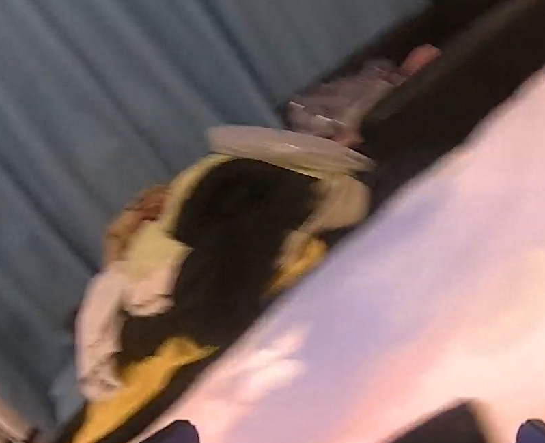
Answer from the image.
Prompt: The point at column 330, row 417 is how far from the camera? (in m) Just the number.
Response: 0.28

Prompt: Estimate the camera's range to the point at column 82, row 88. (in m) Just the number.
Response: 1.29

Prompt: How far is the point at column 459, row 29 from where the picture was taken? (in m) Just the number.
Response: 1.35

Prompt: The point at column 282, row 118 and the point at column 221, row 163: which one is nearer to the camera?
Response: point at column 221, row 163

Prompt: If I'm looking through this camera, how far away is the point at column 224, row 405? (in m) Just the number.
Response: 0.36

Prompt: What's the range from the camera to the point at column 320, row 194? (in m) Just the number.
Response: 1.00

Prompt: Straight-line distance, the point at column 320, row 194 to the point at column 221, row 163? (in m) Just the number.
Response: 0.21

